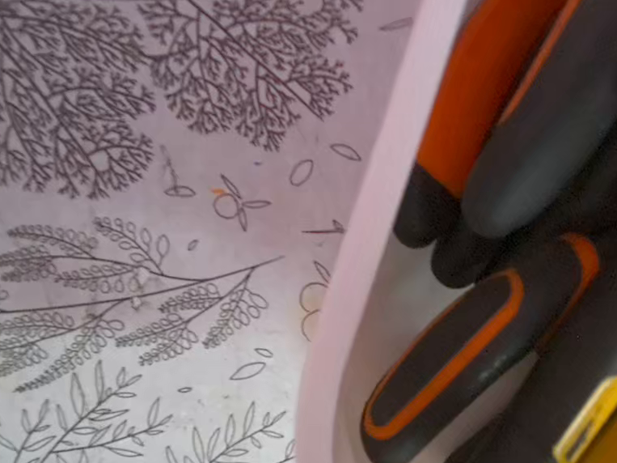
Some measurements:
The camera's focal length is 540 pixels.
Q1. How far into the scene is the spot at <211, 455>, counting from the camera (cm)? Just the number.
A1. 14.7

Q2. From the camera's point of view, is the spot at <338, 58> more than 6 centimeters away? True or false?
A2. True.

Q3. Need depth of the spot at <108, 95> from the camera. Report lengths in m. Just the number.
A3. 0.146

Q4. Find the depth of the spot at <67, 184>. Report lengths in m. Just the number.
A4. 0.147

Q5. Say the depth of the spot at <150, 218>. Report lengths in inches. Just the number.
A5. 5.8

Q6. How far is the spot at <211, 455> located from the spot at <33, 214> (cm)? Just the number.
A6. 6.7

